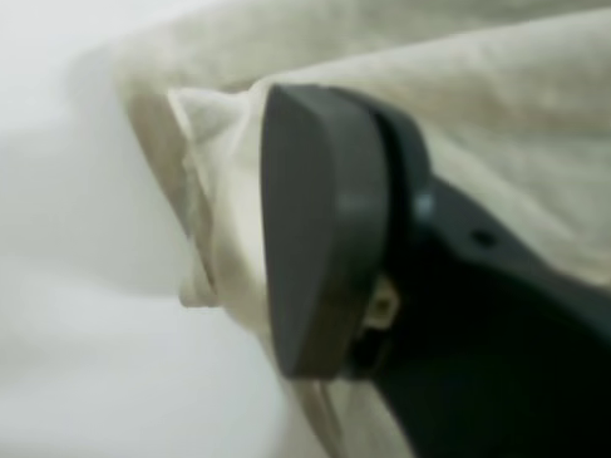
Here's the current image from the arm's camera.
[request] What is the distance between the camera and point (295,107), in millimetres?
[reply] 100 millimeters
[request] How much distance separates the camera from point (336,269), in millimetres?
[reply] 87 millimeters
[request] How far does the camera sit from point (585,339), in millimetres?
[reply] 71 millimeters
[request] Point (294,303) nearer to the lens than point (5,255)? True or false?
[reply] True
